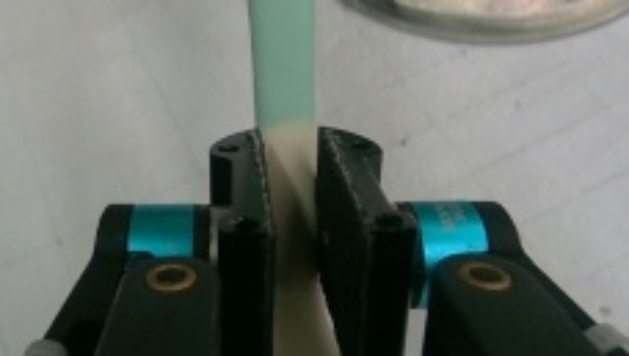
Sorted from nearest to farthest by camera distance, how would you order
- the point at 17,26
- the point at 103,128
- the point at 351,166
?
1. the point at 351,166
2. the point at 103,128
3. the point at 17,26

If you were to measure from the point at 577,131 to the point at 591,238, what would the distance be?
0.114 feet

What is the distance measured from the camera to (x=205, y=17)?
216mm

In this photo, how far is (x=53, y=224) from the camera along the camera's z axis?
17.8 cm

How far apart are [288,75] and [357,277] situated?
0.039 meters

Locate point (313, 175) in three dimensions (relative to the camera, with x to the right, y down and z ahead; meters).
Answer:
(-0.001, -0.001, 0.106)

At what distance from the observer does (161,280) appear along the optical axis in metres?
0.066

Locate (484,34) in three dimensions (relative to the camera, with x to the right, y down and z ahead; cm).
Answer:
(5.5, -4.8, 20.8)

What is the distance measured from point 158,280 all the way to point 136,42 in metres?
0.165

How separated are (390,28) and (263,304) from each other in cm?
15.6

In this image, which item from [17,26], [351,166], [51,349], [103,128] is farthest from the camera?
[17,26]

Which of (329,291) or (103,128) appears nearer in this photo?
(329,291)

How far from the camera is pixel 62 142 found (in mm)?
192

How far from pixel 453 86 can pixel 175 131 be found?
9.1 cm

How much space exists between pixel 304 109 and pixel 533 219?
9.9cm

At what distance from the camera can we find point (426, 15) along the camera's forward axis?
0.209 metres

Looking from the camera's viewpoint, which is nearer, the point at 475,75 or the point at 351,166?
the point at 351,166

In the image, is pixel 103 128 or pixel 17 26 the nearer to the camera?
pixel 103 128

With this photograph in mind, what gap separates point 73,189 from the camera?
0.184m

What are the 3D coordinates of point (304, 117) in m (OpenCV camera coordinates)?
(-0.002, -0.010, 0.104)

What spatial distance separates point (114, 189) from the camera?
0.602ft

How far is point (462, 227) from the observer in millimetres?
81

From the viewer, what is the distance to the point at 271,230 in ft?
0.250
